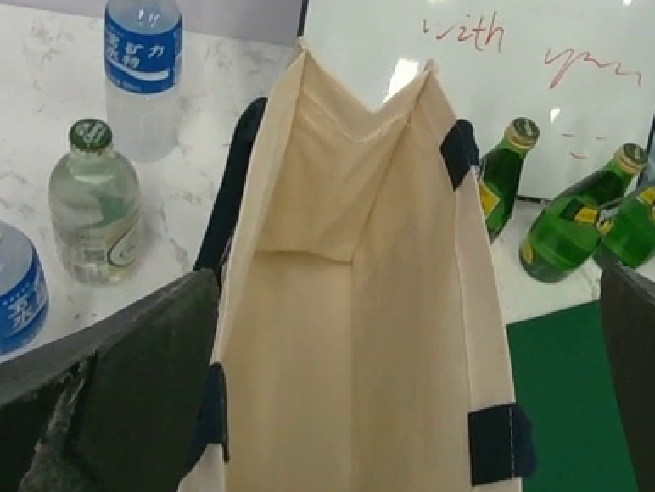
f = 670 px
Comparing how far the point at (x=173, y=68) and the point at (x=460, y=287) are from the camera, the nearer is the point at (x=460, y=287).
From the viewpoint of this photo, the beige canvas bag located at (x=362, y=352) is 58 cm away.
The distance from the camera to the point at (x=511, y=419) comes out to 33 cm.
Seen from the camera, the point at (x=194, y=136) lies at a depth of 71 cm.
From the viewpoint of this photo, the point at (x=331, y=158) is 53 cm away.
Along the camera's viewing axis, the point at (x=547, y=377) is 62 cm out.
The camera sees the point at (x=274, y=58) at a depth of 80 cm.
